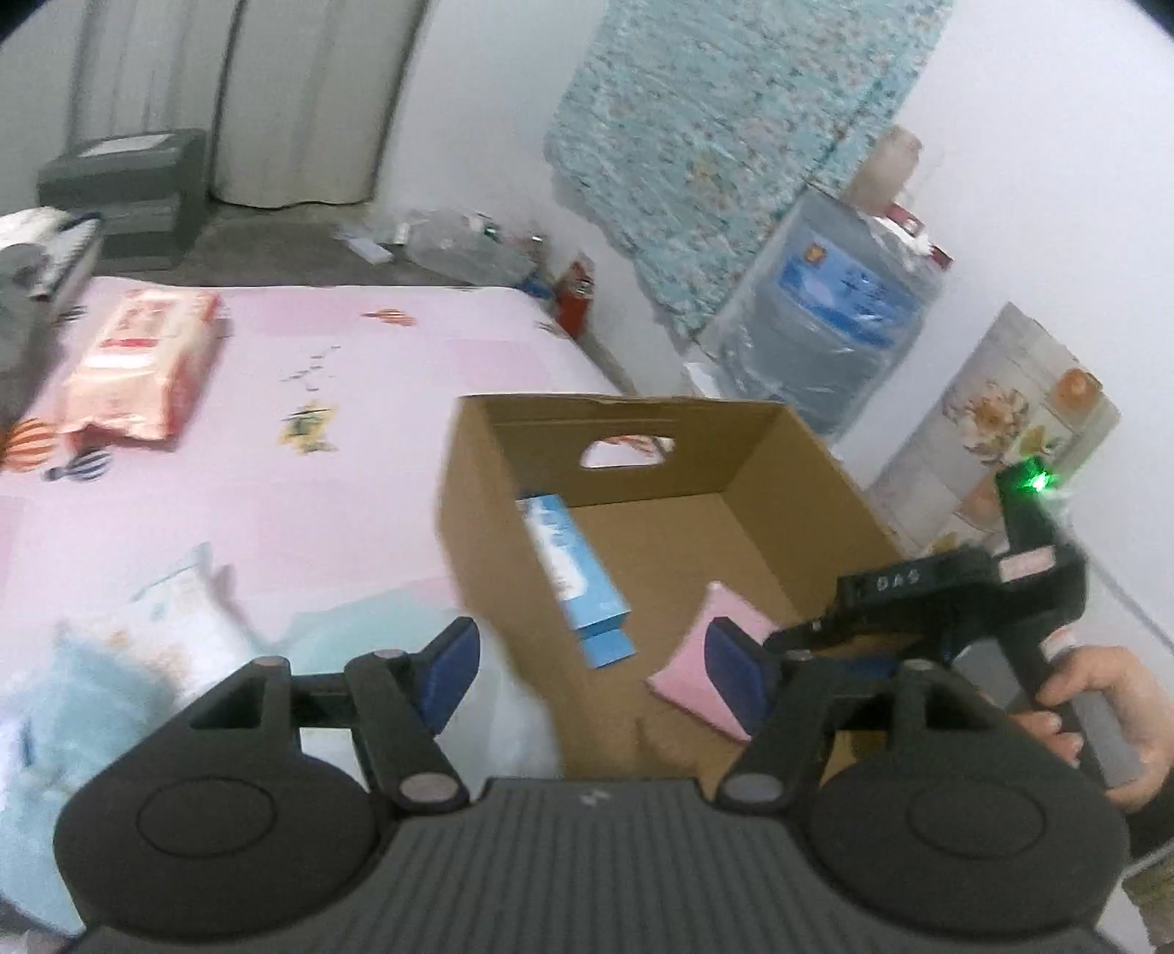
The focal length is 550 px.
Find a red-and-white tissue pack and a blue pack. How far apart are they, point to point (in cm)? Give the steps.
Red-and-white tissue pack: at (139, 360), depth ≈ 30.5 cm
Blue pack: at (573, 573), depth ≈ 36.3 cm
Offset across the image ≈ 37.5 cm
Depth offset = 36.3 − 30.5 = 5.8 cm
Straight-line distance = √(offset across the image² + depth offset²) = √(37.5² + 5.8²) = 37.9 cm
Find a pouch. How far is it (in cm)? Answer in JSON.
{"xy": [687, 668], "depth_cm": 36.2}
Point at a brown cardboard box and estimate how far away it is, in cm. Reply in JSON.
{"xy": [499, 529], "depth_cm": 27.3}
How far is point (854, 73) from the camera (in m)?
0.76
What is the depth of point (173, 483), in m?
0.31
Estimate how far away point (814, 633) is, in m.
0.26
